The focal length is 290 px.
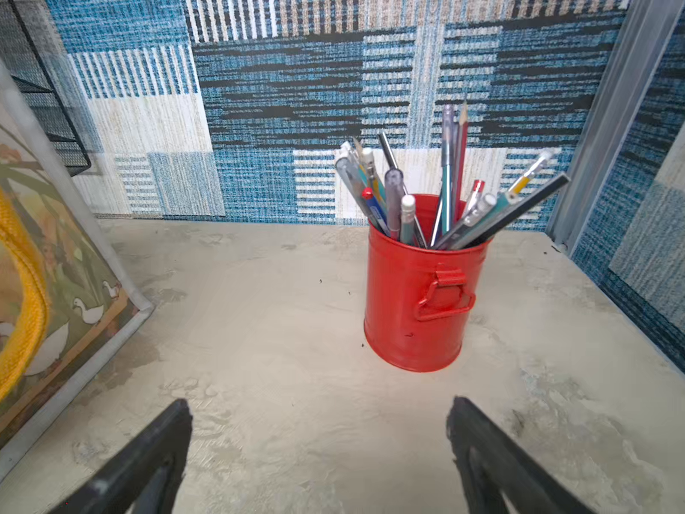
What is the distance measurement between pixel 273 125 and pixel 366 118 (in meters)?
0.146

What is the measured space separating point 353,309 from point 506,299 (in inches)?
6.59

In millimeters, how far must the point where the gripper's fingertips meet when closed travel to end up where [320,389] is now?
150

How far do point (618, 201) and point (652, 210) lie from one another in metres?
0.043

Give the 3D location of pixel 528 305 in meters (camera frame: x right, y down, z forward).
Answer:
(0.195, 0.048, 0.323)

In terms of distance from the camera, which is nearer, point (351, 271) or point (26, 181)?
point (26, 181)

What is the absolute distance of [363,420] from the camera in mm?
217

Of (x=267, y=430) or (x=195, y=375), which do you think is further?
(x=195, y=375)

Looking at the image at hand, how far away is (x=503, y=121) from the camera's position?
1.356ft

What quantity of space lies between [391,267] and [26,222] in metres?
0.267

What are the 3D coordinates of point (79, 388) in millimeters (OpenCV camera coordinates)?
(-227, 106, 232)

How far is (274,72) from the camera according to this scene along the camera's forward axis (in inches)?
16.31

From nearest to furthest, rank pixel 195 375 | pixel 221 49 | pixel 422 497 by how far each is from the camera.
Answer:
pixel 422 497
pixel 195 375
pixel 221 49

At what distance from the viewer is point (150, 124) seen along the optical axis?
0.467m

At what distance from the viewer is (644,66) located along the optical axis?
0.351 metres

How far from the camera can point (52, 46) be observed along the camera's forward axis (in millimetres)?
423

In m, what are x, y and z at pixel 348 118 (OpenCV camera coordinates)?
(0.007, -0.194, 0.434)

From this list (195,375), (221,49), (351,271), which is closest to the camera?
(195,375)

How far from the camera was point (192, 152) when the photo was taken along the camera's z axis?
0.483 metres

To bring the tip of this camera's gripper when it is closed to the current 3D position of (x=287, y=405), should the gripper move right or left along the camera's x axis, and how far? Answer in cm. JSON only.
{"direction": "left", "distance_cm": 3.7}

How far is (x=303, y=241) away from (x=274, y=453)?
0.909ft

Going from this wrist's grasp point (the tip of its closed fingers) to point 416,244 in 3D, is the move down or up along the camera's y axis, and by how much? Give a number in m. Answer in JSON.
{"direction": "up", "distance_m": 0.058}

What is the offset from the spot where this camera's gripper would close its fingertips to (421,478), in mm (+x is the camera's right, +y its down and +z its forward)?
(56, 81, 93)

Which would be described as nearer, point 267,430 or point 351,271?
point 267,430

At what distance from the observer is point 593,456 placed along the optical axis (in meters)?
0.203

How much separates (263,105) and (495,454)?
18.81 inches

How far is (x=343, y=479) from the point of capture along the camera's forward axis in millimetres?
186
